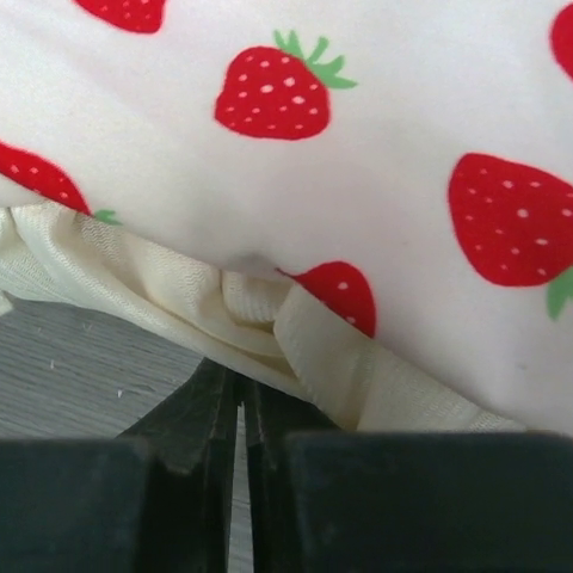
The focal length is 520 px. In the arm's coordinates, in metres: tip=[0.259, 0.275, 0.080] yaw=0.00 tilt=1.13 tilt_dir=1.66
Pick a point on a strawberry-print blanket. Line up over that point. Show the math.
Strawberry-print blanket: pixel (469, 160)
Spot straight below the gripper: (239, 355)
Error right in the picture ≈ 0.047 m
Error up in the picture ≈ 0.014 m
Picture right, in the arm's axes = (cos(yaw), sin(yaw)) = (cos(0.00), sin(0.00)) = (1.000, 0.000)
Picture up, in the arm's axes = (-sin(yaw), cos(yaw)) = (0.000, 1.000)
Move = error right × picture right + error up × picture up = 0.047 × (1.000, 0.000) + 0.014 × (0.000, 1.000) = (0.047, 0.014) m
New position = tip + move = (0.259, 0.275) + (0.047, 0.014) = (0.306, 0.289) m
Distance to move = √(0.047² + 0.014²) = 0.049 m
Lined up before the move (within 0.02 m)? 0.049 ≥ 0.02, so no
